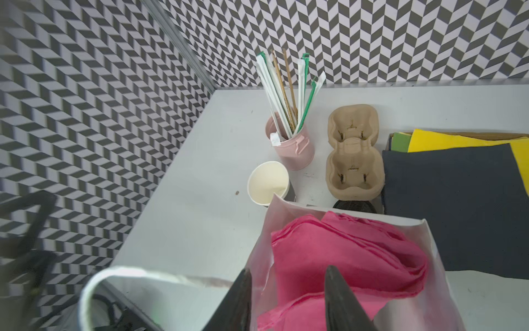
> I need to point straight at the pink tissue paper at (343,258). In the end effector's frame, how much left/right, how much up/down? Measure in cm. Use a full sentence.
The sideways and vertical offset from the gripper's axis to the pink tissue paper at (343,258) is 4.6 cm to the right and 2.3 cm down.
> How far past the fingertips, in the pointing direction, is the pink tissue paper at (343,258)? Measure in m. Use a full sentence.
Along where the gripper points, the separation between its tips and the pink tissue paper at (343,258) is 0.031 m.
